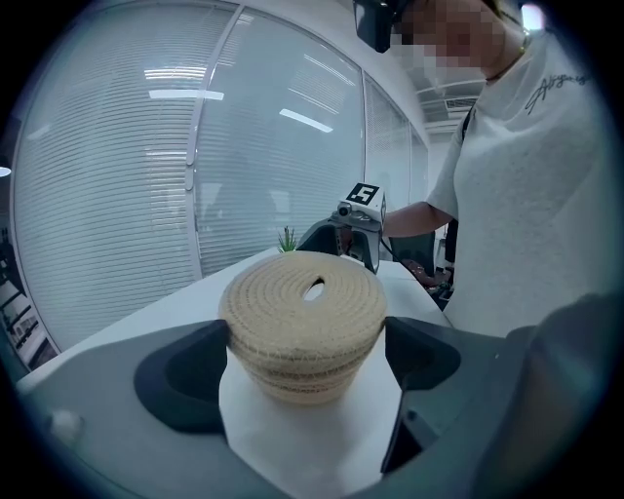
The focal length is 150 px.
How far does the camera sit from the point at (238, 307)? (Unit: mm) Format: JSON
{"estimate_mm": 100}
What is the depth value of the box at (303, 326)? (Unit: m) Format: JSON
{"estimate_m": 0.09}
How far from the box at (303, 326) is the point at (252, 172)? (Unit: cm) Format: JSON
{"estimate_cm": 68}
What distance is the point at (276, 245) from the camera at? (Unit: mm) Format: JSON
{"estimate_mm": 739}
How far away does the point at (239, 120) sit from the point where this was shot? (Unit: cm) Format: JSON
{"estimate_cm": 48}
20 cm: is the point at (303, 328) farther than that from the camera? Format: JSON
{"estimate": false}
